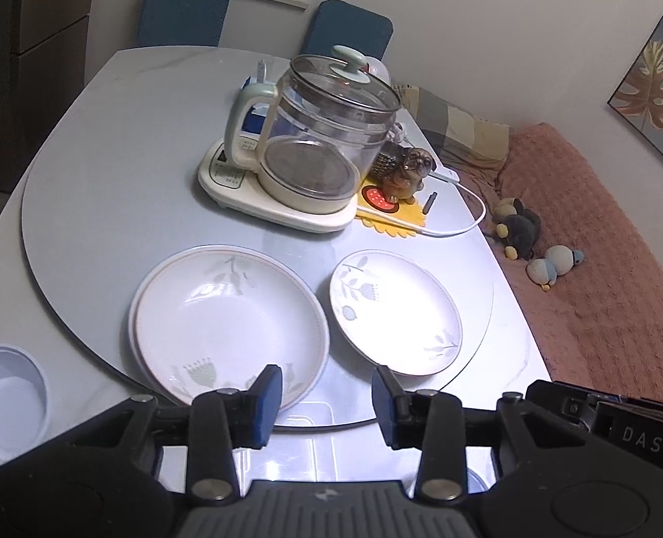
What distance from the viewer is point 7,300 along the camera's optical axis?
0.330 meters

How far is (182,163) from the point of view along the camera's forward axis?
55.2 centimetres

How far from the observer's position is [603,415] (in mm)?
133

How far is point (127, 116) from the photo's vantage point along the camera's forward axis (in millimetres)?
596

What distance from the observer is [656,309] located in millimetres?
1109

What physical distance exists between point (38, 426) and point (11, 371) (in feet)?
0.209

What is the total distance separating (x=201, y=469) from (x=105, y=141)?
24.65 inches

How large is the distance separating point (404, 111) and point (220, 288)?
915 millimetres

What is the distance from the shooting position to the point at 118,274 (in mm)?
391

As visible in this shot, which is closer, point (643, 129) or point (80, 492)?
point (80, 492)

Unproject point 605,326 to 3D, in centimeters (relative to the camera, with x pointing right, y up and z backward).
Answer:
(108.0, -21.5, -124.8)

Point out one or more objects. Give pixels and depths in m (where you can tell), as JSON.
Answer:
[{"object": "smaller white floral plate", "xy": [395, 314], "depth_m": 0.502}, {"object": "clear container", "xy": [313, 446]}, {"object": "grey turntable", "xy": [94, 207], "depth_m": 0.437}]

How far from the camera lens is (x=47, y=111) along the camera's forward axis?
1.184m

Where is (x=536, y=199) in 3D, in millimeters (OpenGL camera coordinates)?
(996, 346, -1691)

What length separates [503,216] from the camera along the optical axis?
1560 mm

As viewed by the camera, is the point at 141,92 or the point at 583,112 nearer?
the point at 141,92

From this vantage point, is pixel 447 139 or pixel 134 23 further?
pixel 447 139

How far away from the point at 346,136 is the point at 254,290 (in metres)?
0.204
